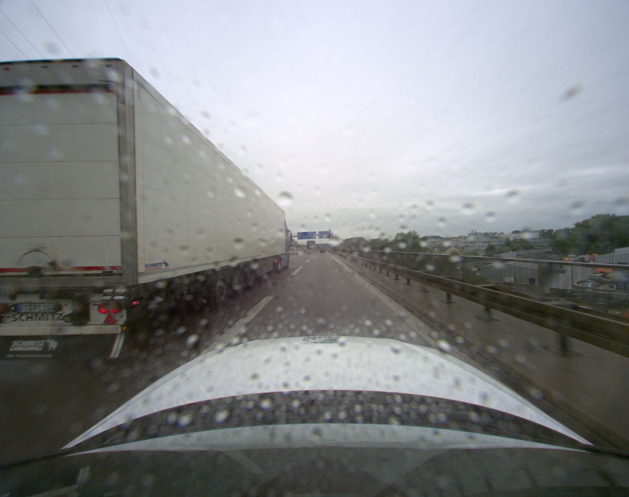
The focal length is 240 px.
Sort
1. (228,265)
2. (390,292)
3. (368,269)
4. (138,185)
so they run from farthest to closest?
(368,269), (390,292), (228,265), (138,185)

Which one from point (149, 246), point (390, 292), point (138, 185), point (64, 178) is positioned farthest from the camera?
point (390, 292)

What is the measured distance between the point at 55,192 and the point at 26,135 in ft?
1.57

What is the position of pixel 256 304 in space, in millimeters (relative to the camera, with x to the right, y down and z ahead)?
(-1608, 1451, 6033)

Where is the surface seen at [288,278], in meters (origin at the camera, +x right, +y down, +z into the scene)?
(-1.45, 1.48, 11.31)

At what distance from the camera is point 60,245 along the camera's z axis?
2266mm

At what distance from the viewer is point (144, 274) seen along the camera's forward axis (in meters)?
3.20

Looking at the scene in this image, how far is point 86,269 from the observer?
97.9 inches

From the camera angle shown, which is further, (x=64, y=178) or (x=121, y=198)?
(x=121, y=198)

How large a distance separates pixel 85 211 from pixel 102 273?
2.28ft

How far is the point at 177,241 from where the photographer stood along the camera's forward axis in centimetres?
397

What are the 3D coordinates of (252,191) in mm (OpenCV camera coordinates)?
(-2439, -2005, 8576)

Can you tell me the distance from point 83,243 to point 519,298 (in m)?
5.22

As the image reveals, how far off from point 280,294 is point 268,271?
551 cm

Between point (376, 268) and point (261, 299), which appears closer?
point (261, 299)

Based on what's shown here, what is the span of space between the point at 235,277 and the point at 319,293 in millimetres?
2597

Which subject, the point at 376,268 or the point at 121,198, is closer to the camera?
the point at 121,198

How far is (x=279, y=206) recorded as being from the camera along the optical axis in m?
14.4

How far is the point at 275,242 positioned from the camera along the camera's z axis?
12.8 metres

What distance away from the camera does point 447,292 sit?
5715 millimetres

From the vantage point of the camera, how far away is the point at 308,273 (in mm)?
13264

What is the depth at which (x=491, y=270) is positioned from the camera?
17.7 feet

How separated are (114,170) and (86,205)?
60 centimetres
